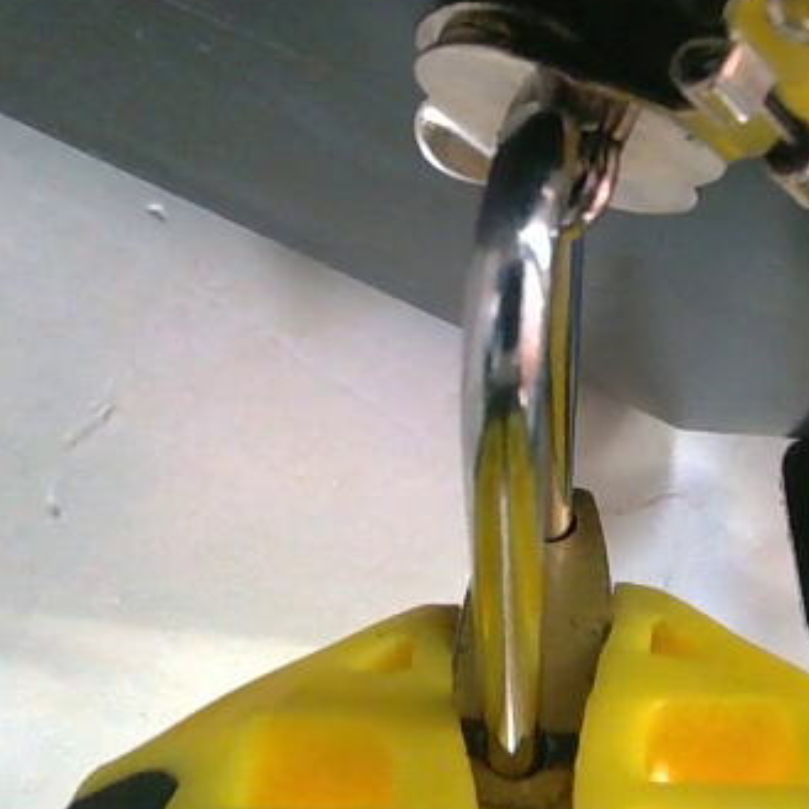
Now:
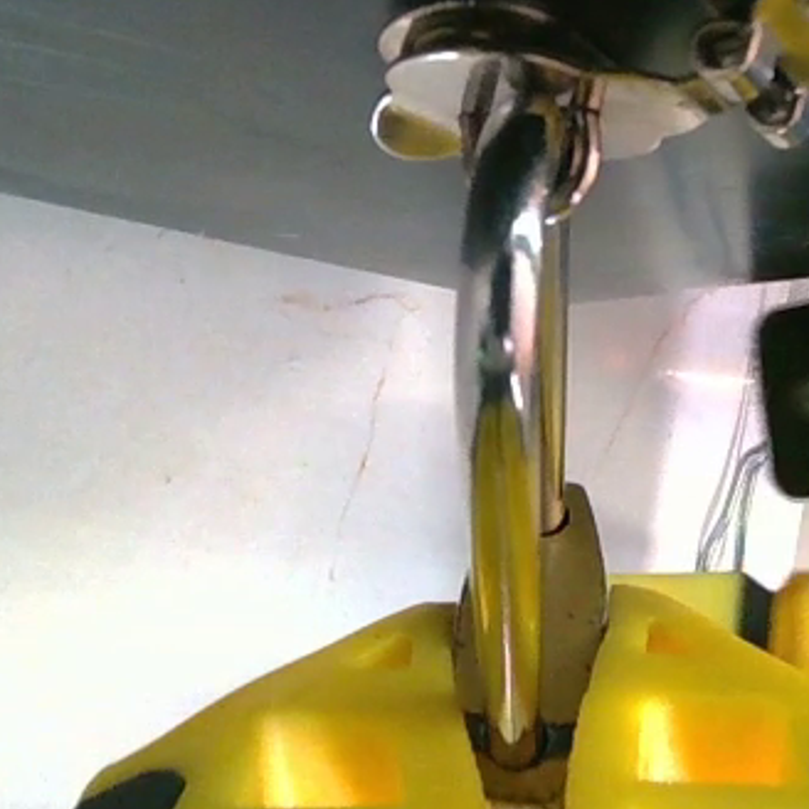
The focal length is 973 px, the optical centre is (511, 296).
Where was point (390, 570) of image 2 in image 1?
hidden
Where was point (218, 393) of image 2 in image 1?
hidden
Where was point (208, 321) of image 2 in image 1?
hidden
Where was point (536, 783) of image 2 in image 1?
on the gripper
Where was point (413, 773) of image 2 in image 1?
on the gripper
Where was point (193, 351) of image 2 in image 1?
hidden
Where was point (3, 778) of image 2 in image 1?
out of view
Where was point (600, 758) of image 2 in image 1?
on the gripper
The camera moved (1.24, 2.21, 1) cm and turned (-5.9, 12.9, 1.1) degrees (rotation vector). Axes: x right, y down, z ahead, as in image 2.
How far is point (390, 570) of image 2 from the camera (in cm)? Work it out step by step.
In image 1: hidden, so can't triangulate
Depth ≈ 21.5 cm
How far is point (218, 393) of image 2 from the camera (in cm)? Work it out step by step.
In image 1: hidden, so can't triangulate
Depth ≈ 16.4 cm
